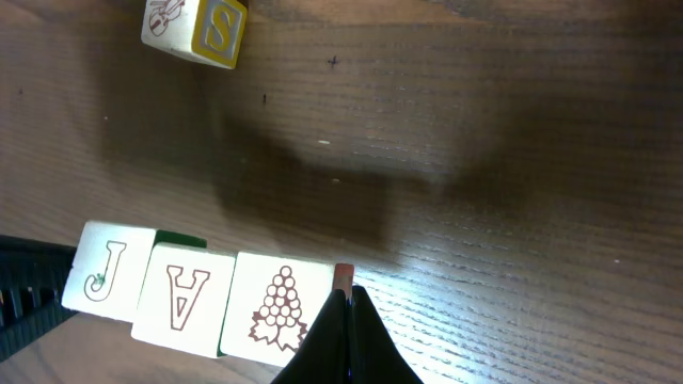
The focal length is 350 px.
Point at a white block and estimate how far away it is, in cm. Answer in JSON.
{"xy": [281, 289], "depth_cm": 9.5}
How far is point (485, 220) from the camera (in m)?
0.131
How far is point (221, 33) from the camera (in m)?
0.155
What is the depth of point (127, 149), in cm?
20.1
